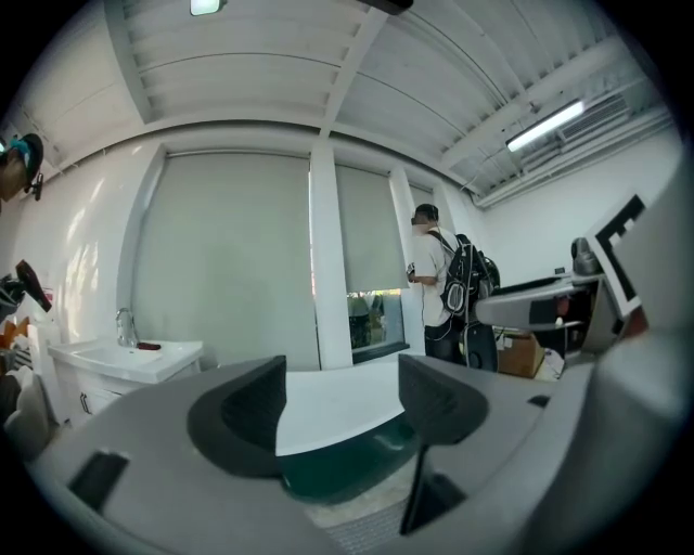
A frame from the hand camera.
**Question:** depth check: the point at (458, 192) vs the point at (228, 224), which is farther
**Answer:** point at (458, 192)

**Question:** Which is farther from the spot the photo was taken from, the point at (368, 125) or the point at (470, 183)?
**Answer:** point at (470, 183)

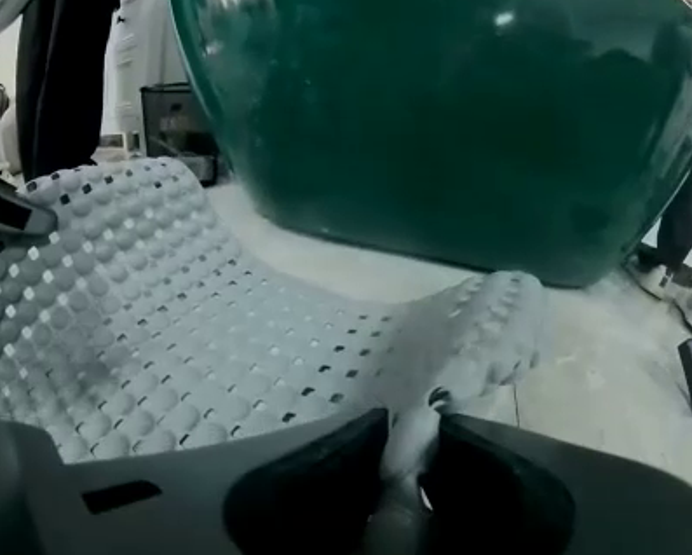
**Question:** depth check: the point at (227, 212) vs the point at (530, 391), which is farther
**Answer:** point at (227, 212)

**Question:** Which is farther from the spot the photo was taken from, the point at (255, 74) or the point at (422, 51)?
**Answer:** point at (255, 74)

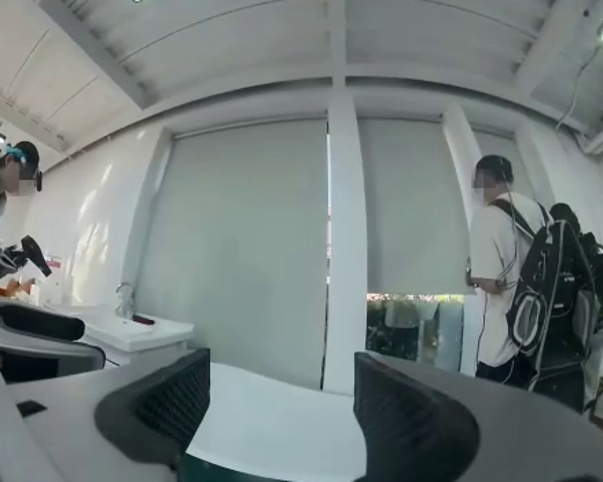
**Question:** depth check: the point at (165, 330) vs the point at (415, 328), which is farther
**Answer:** point at (415, 328)

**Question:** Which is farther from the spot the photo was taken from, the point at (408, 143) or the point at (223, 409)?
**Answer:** point at (408, 143)

